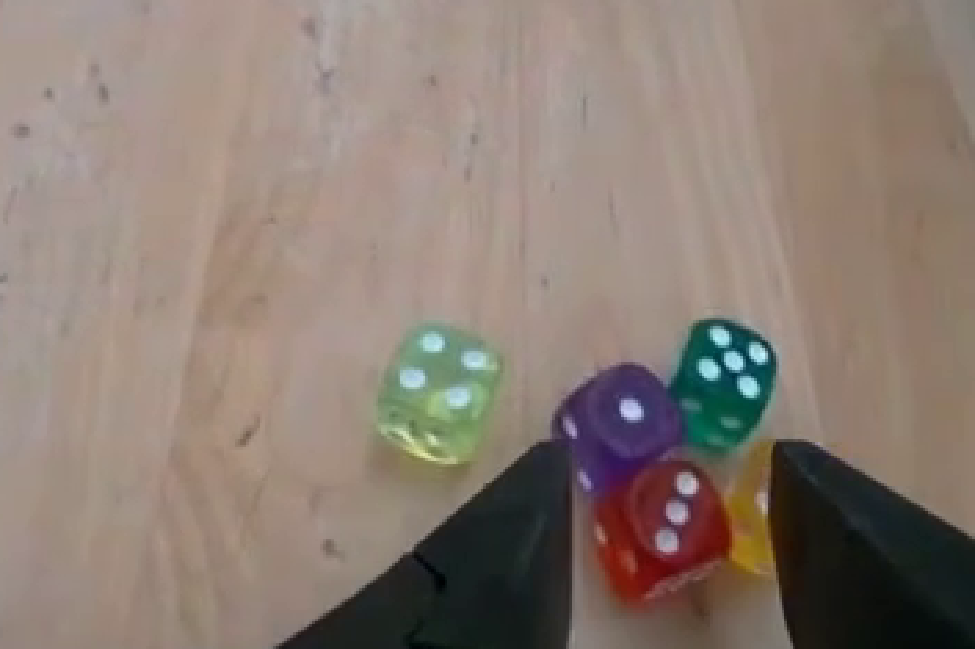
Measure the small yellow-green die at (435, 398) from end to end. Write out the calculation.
True span ~ 1.8 cm
Edge pixels: (416, 457), (459, 328)
Apparent span = sqrt((459 - 416)**2 + (457 - 328)**2) = 136 px
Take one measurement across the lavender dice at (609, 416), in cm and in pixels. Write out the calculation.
True span ~ 1.4 cm
Edge pixels: (586, 381), (643, 466)
Apparent span = sqrt((643 - 586)**2 + (466 - 381)**2) = 102 px
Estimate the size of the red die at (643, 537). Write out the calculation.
True span ~ 1.7 cm
Edge pixels: (599, 559), (720, 499)
Apparent span = sqrt((720 - 599)**2 + (559 - 499)**2) = 135 px
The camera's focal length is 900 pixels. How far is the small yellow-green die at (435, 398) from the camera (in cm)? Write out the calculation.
Depth = focal length * true span / apparent span = 900 * 1.8 / 136 = 11.9 cm
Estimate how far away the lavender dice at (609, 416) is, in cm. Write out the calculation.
Depth = focal length * true span / apparent span = 900 * 1.4 / 102 = 12.4 cm
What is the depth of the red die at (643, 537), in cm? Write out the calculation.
Depth = focal length * true span / apparent span = 900 * 1.7 / 135 = 11.3 cm
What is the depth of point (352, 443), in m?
0.12
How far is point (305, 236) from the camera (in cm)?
13.6
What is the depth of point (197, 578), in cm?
10.7
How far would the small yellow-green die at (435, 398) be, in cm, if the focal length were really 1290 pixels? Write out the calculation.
Depth = focal length * true span / apparent span = 1290 * 1.8 / 136 = 17.1 cm
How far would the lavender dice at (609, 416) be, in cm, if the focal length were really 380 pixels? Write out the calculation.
Depth = focal length * true span / apparent span = 380 * 1.4 / 102 = 5.2 cm
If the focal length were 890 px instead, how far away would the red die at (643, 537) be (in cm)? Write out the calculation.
Depth = focal length * true span / apparent span = 890 * 1.7 / 135 = 11.2 cm
